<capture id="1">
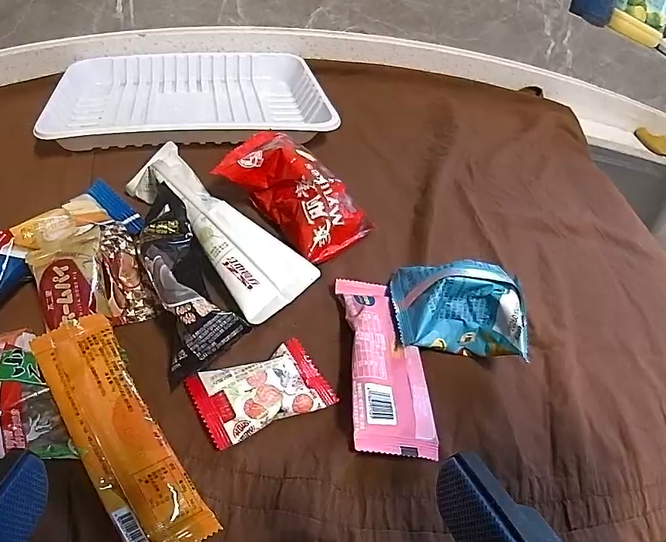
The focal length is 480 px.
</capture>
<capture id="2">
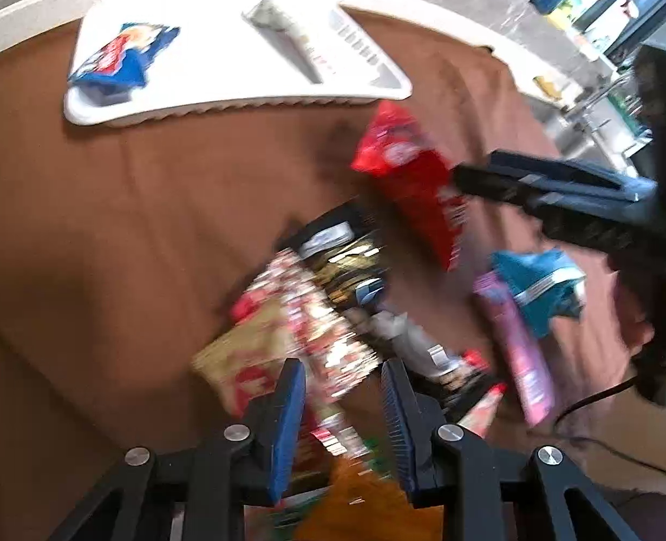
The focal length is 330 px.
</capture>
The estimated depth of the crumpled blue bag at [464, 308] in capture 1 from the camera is 31.3 cm.
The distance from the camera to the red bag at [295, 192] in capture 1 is 35.6 cm.
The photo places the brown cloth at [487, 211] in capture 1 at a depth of 46.2 cm.
